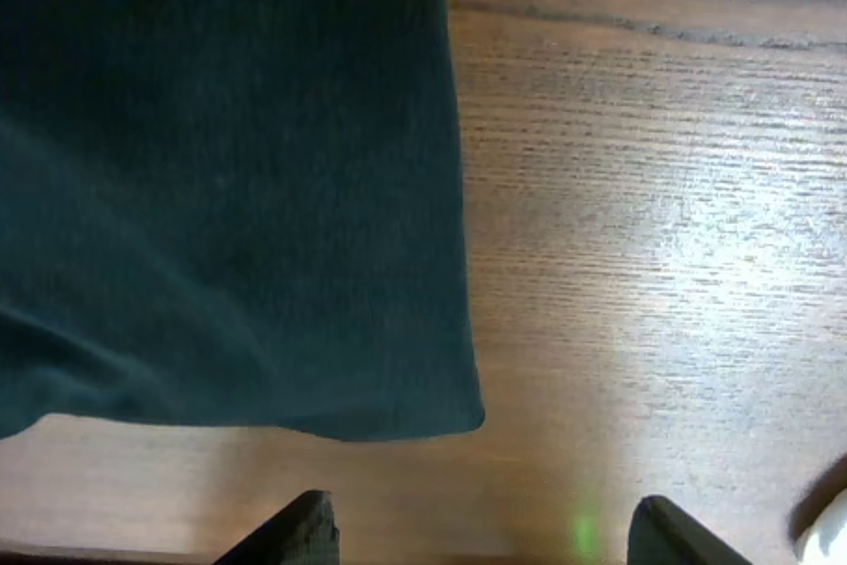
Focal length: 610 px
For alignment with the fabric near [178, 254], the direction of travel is left.
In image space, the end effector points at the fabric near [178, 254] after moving up.
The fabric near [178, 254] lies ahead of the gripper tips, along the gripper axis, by ninety-four millimetres.
